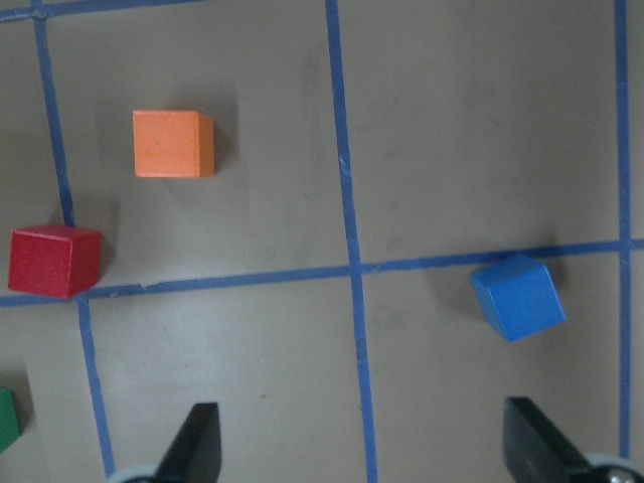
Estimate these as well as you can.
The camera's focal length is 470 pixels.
By how much should the gripper move forward to bring its tips level with the red block?
[a] 40.7 centimeters
[b] 9.8 centimeters
[c] 4.8 centimeters
[d] 20.0 centimeters
Answer: d
What vertical offset, in the gripper frame, lies between the red block and the gripper's approach axis?
[a] 2.2 centimeters up
[b] 2.2 centimeters down
Answer: a
How should I move, left or right, to get my gripper in line with the red block?
[a] right
[b] left
Answer: b
